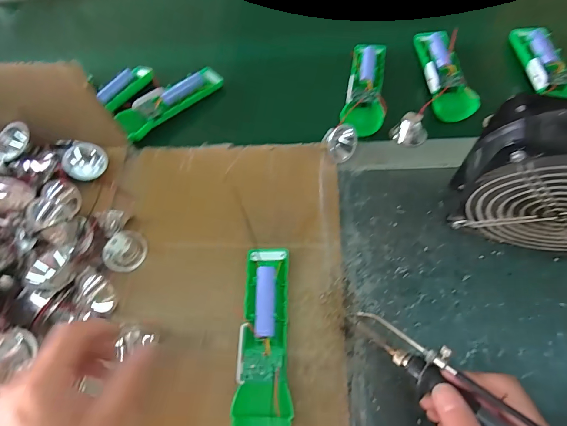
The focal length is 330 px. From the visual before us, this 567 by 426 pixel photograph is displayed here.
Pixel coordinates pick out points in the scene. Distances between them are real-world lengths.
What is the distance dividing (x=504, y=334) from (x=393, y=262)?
0.382ft

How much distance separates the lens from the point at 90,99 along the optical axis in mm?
366

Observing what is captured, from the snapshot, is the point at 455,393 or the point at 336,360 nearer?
the point at 455,393

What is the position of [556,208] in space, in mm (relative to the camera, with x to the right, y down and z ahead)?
(218, -4, 265)

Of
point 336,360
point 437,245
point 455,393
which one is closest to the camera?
point 455,393

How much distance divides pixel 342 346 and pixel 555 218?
21.3cm

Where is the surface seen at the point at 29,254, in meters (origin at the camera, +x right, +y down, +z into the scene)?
(-0.250, 0.040, 0.327)

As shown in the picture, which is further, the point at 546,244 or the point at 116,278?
the point at 116,278

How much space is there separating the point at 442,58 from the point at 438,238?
23.1 cm

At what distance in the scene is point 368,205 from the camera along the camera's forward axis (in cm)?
37.6

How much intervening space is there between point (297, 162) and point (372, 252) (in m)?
0.139

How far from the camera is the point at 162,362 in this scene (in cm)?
31.7

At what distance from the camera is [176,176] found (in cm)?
41.0

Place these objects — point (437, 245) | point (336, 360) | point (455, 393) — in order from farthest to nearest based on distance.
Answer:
1. point (437, 245)
2. point (336, 360)
3. point (455, 393)

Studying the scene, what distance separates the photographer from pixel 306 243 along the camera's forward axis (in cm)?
36.4

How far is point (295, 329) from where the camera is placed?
32.4cm

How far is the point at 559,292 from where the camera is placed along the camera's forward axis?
1.032 ft

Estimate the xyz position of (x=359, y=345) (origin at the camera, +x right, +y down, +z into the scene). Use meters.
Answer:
(0.073, 0.127, 0.320)

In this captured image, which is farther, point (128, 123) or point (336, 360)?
point (128, 123)

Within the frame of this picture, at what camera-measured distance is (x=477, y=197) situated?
0.956ft

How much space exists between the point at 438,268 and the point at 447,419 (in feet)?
0.489

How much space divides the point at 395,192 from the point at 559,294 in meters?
0.179

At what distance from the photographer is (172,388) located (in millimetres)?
308
